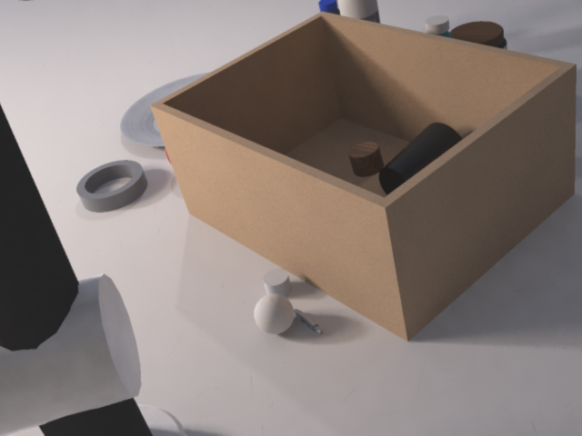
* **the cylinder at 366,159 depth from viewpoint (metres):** 0.903
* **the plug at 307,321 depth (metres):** 0.796
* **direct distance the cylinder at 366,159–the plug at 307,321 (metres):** 0.223
